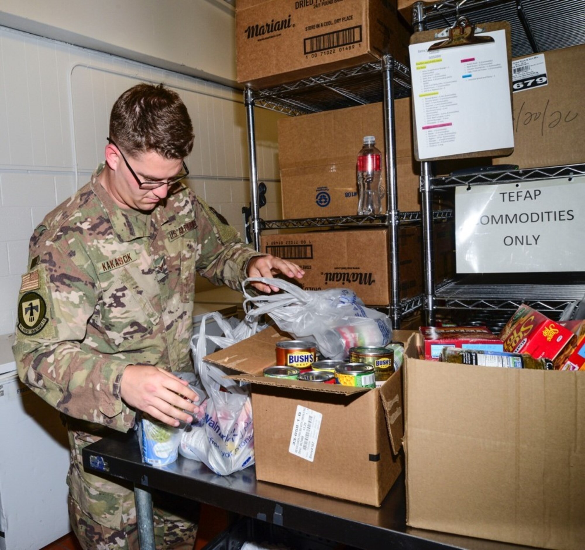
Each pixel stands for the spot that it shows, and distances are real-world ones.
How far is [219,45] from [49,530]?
3.39m

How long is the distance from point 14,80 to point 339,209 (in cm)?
185

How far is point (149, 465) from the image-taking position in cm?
115

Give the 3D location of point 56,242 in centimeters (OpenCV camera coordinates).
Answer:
(-64, -9, 132)

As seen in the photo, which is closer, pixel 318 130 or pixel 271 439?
pixel 271 439

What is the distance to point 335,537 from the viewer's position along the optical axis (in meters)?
0.90

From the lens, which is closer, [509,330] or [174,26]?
[509,330]

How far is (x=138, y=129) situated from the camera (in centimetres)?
131

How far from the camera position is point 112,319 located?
1.44 meters

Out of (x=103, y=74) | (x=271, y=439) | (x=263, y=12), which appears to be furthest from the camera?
(x=103, y=74)

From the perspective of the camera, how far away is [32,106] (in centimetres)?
257

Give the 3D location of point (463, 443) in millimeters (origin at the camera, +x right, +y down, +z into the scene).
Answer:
(278, 274, 795)

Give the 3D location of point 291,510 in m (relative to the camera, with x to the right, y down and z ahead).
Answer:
(0.00, 0.46, 0.94)

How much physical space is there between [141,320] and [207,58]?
9.24 feet

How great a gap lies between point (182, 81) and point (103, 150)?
953mm

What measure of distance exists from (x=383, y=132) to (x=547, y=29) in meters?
0.79

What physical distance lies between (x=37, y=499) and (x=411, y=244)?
1.95m

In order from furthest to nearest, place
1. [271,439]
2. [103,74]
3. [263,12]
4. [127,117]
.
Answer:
1. [103,74]
2. [263,12]
3. [127,117]
4. [271,439]

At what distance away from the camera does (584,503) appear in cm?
73

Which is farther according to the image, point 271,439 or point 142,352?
point 142,352

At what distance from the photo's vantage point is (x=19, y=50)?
8.20 feet

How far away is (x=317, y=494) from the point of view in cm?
97

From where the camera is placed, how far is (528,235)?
152cm
